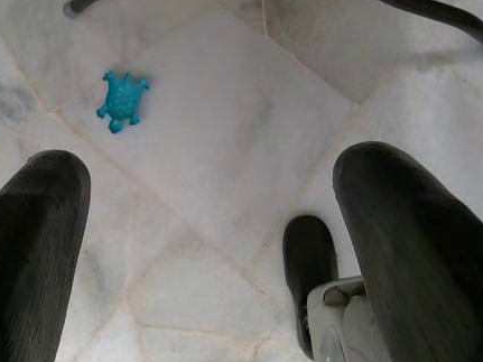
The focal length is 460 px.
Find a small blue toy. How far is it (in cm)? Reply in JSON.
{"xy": [126, 92], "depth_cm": 68.2}
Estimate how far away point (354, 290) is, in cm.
37.2
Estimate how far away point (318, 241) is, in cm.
61.7
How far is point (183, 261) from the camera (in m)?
0.663
